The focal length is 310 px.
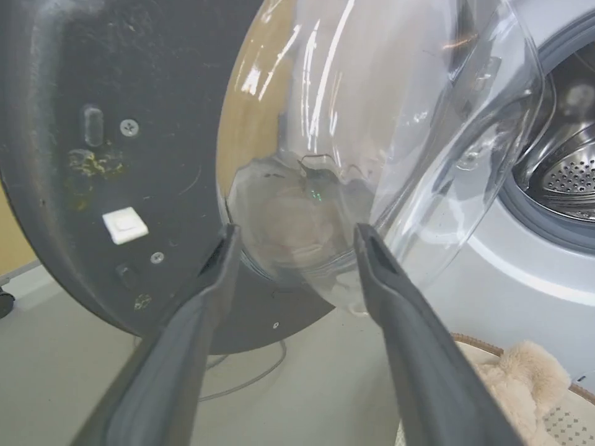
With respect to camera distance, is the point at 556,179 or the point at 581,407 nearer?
the point at 581,407

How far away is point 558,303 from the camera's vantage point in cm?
47.1

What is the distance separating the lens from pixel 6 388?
0.553 metres

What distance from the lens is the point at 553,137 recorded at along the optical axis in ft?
2.201

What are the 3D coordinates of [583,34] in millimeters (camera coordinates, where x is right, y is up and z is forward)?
(343, 226, 328)

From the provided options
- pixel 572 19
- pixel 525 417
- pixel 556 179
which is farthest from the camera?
pixel 556 179

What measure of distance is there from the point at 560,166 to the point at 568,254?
14.44 inches

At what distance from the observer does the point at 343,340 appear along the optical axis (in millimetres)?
657

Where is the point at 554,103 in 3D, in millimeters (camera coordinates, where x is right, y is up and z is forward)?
(572, 267, 631)

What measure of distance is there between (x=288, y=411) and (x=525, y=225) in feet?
1.668

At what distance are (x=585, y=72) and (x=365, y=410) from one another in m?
0.811

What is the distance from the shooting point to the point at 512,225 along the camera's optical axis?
0.474 meters

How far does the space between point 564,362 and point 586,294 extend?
5.83 inches

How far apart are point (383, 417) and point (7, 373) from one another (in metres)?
0.724

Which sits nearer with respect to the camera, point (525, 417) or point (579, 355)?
point (525, 417)

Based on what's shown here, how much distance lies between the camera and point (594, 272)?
0.438 metres

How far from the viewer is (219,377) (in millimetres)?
580

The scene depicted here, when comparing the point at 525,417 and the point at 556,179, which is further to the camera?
the point at 556,179

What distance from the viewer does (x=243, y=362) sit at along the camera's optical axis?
2.003 ft

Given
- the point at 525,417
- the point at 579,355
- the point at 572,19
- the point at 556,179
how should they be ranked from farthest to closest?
the point at 556,179
the point at 579,355
the point at 525,417
the point at 572,19

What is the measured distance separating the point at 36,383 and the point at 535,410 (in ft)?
2.792

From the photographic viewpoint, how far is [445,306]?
23.21 inches

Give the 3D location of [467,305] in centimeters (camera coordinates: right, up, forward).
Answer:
(32.1, -15.7, 56.5)
